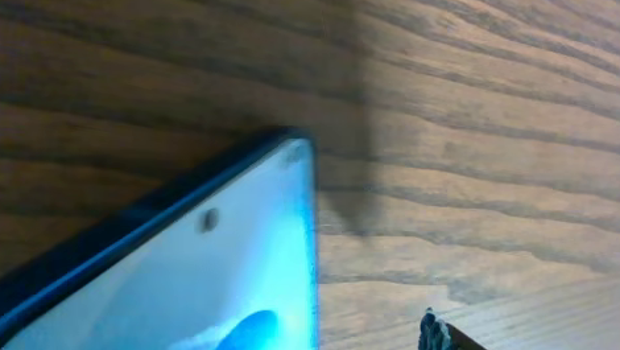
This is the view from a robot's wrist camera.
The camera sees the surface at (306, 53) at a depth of 91mm.
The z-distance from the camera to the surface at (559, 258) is 180mm.
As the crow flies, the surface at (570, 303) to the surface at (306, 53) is 182mm.
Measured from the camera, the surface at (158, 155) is 82mm away.
